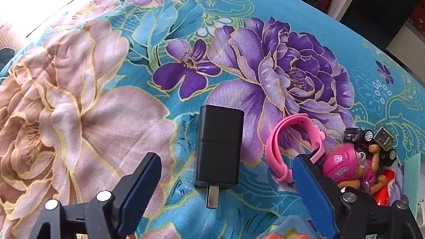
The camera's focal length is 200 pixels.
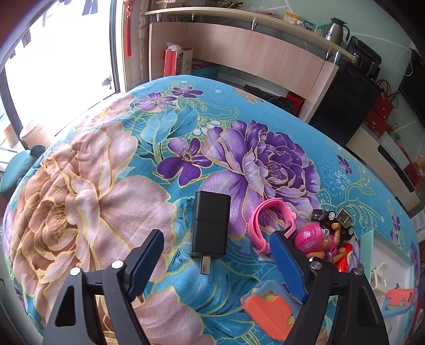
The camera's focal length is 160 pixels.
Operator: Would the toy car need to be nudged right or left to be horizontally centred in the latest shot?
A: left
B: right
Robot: A
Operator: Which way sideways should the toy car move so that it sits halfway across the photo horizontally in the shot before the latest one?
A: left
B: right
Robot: A
